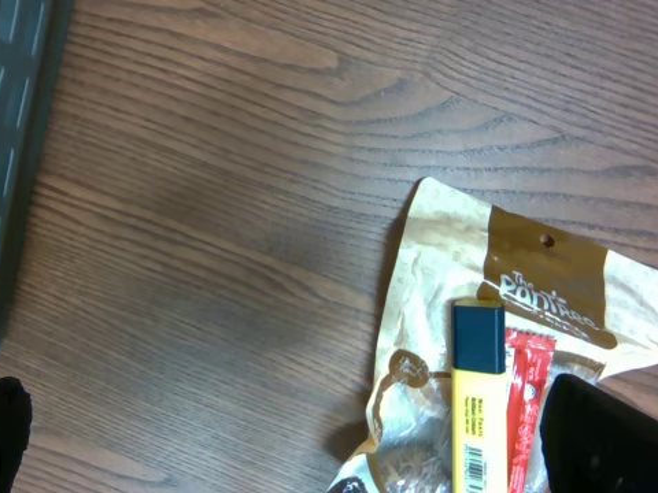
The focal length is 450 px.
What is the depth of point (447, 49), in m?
0.24
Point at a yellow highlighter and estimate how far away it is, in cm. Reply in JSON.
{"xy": [479, 314], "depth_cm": 21.9}
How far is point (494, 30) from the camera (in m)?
0.24
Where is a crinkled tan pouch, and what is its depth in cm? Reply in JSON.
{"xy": [583, 296], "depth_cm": 23.4}
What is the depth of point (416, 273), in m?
0.24
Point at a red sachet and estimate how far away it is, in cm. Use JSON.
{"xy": [531, 348], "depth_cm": 22.6}
